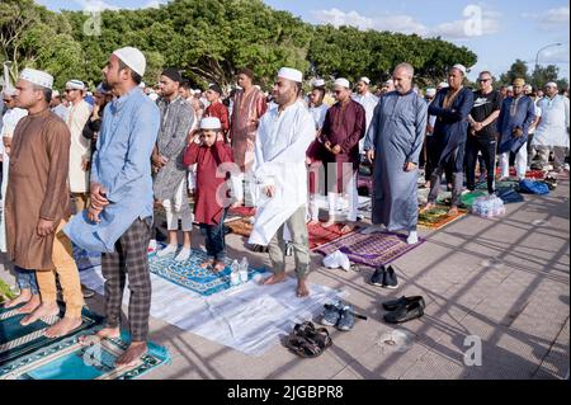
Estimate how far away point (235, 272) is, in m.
4.37
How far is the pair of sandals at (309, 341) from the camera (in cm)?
321.5
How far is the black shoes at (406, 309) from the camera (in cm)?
367.4
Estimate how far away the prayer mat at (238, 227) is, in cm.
613.3
